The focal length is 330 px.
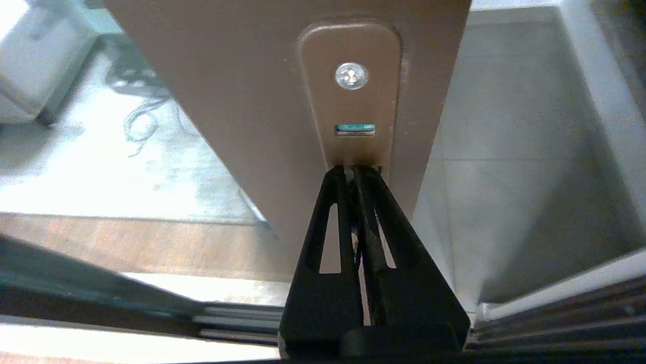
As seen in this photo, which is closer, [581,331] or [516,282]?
[581,331]

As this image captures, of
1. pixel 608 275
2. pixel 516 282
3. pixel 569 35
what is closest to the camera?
pixel 608 275

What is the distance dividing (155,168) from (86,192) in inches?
13.92

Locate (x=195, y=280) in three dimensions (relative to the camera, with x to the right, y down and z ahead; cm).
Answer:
(-50.6, 38.2, 126.2)

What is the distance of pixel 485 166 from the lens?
4.348 ft

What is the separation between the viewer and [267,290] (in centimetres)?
118.4

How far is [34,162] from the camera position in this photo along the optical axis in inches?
60.59

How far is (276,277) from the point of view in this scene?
121.5 cm

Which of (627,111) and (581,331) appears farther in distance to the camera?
(627,111)

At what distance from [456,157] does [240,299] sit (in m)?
1.030

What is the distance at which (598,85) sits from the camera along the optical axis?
4.240 ft

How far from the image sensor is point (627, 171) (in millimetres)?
1112

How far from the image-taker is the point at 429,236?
4.035ft

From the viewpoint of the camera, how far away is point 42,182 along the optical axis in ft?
4.936

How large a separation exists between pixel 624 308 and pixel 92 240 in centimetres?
168.8

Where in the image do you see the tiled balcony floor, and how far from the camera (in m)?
(510, 201), 1.240 m

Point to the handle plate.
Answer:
(349, 100)

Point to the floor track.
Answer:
[237, 324]

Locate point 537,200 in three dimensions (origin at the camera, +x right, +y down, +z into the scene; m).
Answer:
(0.807, 0.068, 1.223)

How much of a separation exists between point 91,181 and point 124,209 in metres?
0.249
